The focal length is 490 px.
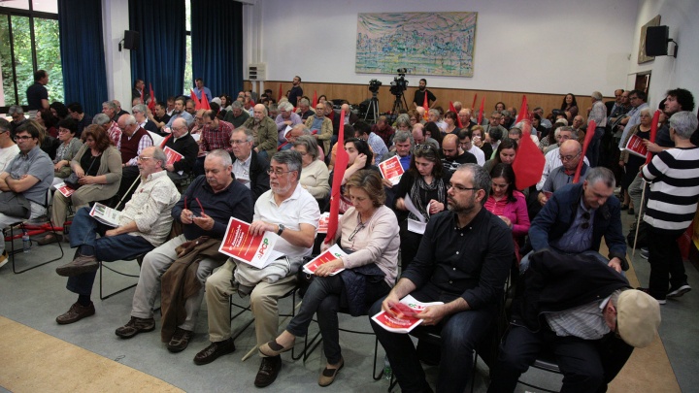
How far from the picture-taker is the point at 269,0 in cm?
1434

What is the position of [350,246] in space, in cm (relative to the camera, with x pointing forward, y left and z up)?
(290, -1, -30)

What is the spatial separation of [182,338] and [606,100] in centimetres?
1098

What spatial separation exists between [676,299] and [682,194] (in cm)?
93

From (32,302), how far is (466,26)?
36.3 ft

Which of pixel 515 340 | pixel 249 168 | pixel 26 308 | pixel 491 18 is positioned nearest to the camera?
pixel 515 340

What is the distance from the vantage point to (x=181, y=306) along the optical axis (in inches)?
120

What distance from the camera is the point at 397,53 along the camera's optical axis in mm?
12812

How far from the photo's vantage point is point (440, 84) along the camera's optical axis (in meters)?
12.5

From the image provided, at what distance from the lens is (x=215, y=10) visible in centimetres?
1306

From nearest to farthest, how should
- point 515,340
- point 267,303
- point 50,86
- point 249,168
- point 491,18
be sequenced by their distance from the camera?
point 515,340 < point 267,303 < point 249,168 < point 50,86 < point 491,18

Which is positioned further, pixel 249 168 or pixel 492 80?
pixel 492 80

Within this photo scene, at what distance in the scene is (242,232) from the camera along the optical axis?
294cm

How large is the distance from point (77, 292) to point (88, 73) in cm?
815

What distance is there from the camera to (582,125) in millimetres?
8188

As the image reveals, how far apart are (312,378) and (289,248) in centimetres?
77

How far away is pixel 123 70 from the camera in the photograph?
1044cm

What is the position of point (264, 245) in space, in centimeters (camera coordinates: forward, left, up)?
(287, 50, -29)

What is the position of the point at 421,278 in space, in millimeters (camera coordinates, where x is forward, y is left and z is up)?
(2561, -382, -436)

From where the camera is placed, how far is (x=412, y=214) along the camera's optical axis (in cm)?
357

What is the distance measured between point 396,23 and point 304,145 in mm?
9504

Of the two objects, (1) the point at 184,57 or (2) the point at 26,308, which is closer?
(2) the point at 26,308

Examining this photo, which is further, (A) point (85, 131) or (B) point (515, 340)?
(A) point (85, 131)
